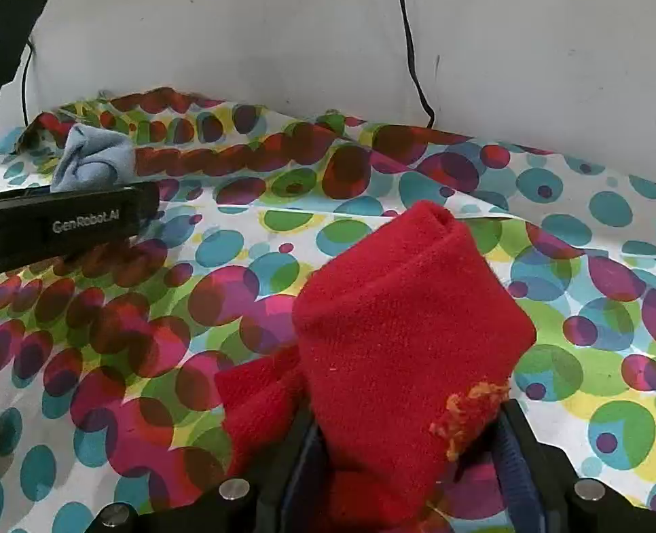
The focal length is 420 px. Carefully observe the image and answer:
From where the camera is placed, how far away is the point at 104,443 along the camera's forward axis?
0.436 feet

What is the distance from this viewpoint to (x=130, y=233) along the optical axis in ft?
0.514

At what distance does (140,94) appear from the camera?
0.944ft

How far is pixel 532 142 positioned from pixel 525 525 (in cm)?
19.9

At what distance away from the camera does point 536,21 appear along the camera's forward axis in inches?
6.23

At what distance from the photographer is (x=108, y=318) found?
17.7cm

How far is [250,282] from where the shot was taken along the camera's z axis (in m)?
0.176

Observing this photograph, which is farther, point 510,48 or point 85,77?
point 85,77

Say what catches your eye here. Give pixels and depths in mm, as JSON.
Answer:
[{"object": "colourful dotted cloth", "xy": [615, 318], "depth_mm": 130}, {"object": "blue sock", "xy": [93, 158], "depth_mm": 195}, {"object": "red sock", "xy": [404, 358], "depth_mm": 85}]

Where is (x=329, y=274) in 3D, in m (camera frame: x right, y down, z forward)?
(0.000, 0.002, 0.098)

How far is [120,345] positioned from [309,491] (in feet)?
0.395

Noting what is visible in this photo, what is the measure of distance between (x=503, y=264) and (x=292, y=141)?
143 millimetres

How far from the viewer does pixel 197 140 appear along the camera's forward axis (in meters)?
0.282

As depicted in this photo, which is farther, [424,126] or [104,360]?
[424,126]

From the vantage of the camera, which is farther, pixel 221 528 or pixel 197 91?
pixel 197 91

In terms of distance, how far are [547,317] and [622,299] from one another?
35mm

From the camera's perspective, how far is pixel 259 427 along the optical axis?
109 mm

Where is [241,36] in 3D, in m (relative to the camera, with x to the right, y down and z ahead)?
(-0.060, -0.142, 0.228)
